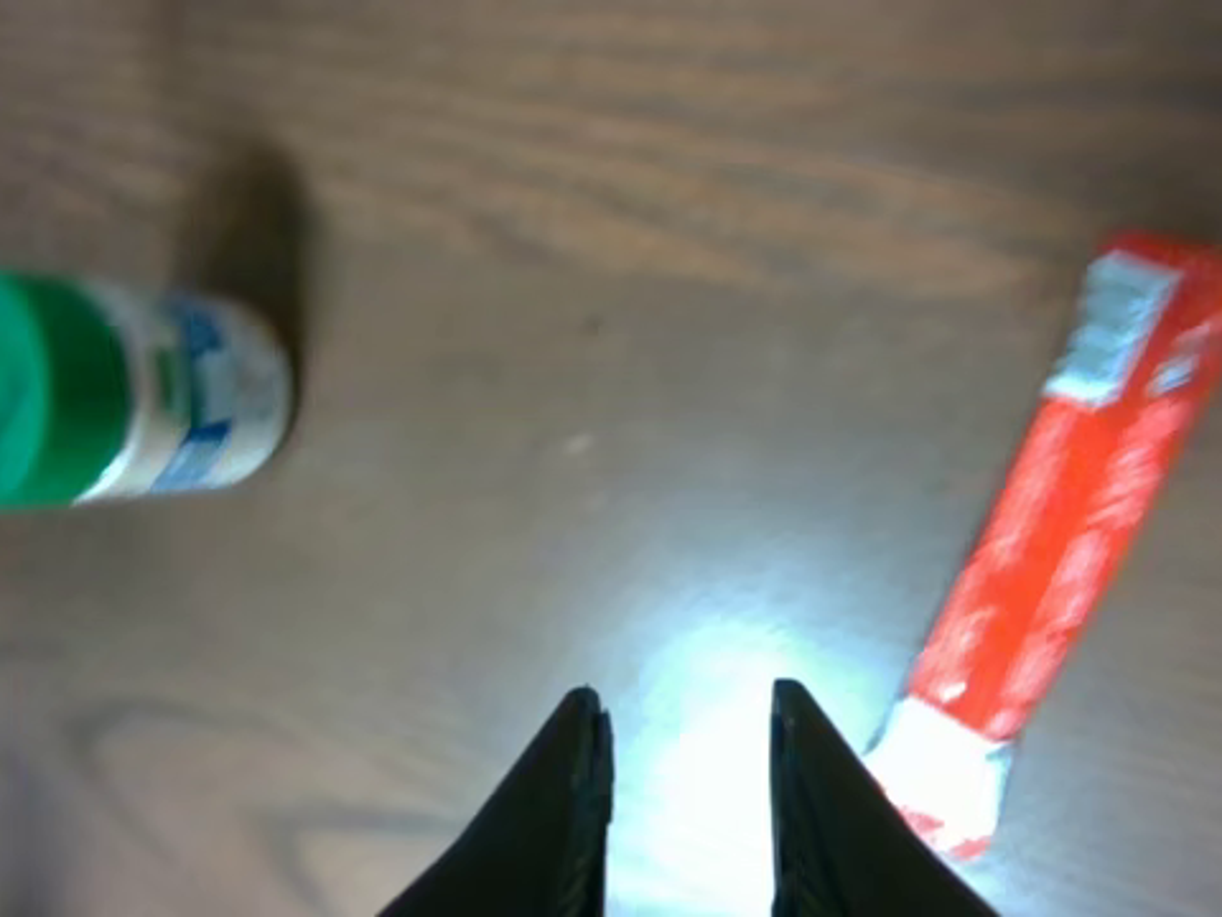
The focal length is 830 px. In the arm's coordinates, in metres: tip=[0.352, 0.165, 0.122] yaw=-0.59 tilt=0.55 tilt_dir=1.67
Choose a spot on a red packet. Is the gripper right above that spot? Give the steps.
Red packet: at (1169, 306)
Spot straight below the gripper: (855, 581)
Offset right in the image: about 0.070 m
Offset up in the image: about 0.068 m
Image right, in the arm's axes = (cos(yaw), sin(yaw)) = (cos(-0.59), sin(-0.59)) = (0.831, -0.556)
Image up, in the arm's axes = (-sin(yaw), cos(yaw)) = (0.556, 0.831)
Move = offset right * image right + offset up * image up = 0.070 * (0.831, -0.556) + 0.068 * (0.556, 0.831) = (0.096, 0.018) m
Goal = tip + move = (0.352, 0.165) + (0.096, 0.018) = (0.448, 0.183) m
Length of the move = sqrt(0.096^2 + 0.018^2) = 0.098 m
Lined up (within 0.02 m)? 0.098 >= 0.02, so no
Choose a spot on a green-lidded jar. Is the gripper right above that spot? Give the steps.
Green-lidded jar: at (87, 393)
Spot straight below the gripper: (855, 581)
Offset right in the image: about -0.192 m
Offset up in the image: about 0.048 m
Image right, in the arm's axes = (cos(yaw), sin(yaw)) = (cos(-0.59), sin(-0.59)) = (0.831, -0.556)
Image up, in the arm's axes = (-sin(yaw), cos(yaw)) = (0.556, 0.831)
Move = offset right * image right + offset up * image up = -0.192 * (0.831, -0.556) + 0.048 * (0.556, 0.831) = (-0.133, 0.147) m
Goal = tip + move = (0.352, 0.165) + (-0.133, 0.147) = (0.219, 0.312) m
Length of the move = sqrt((-0.133)^2 + 0.147^2) = 0.198 m
Lined up (within 0.02 m)? 0.198 >= 0.02, so no
